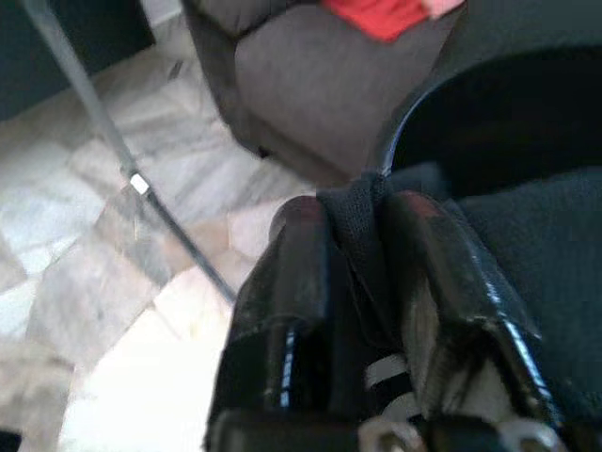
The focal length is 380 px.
How far back from the lens is the surface at (222, 41)?
0.873m.

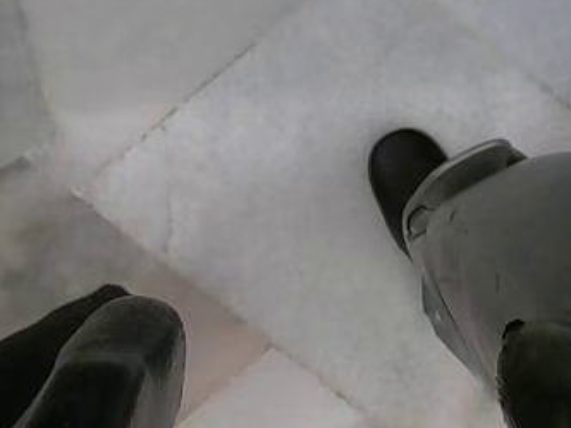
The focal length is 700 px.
How far back from the lens is the surface at (55, 76)?
0.648m.

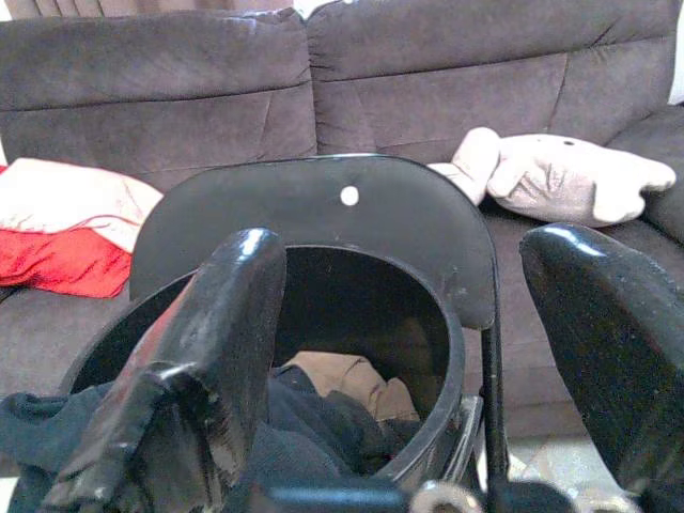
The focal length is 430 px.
How far back from the lens is the surface at (562, 357)?
0.087m.

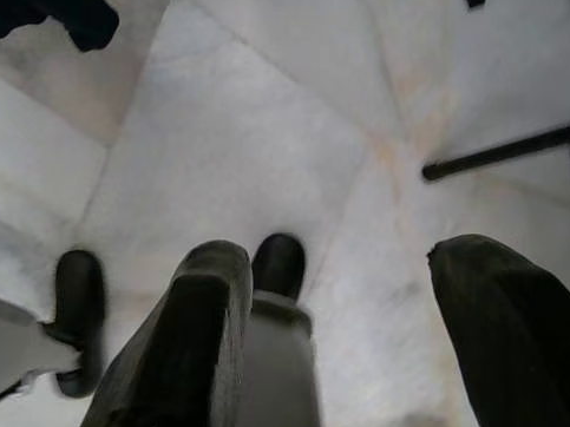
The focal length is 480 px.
How far back from the lens is the surface at (37, 96)?
0.648m.

